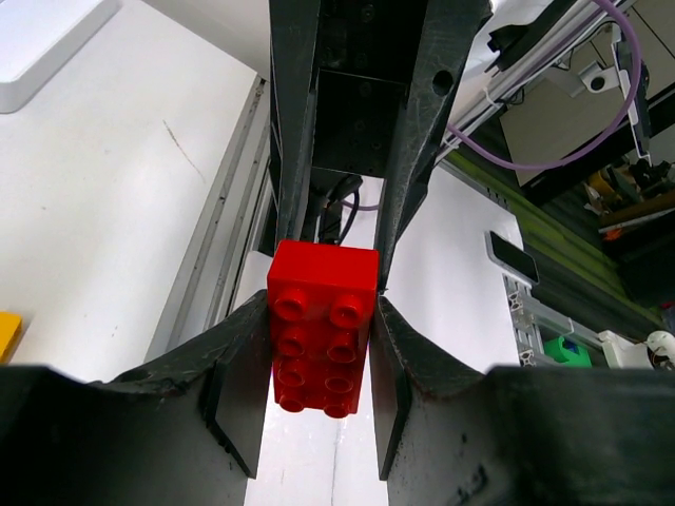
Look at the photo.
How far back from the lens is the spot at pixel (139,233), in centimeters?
44 centimeters
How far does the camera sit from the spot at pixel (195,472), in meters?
0.04 meters
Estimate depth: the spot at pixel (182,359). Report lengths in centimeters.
9 centimeters
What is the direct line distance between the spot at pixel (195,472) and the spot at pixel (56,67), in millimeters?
583 millimeters
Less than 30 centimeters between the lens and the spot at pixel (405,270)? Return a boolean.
False
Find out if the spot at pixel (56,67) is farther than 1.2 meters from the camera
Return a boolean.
False
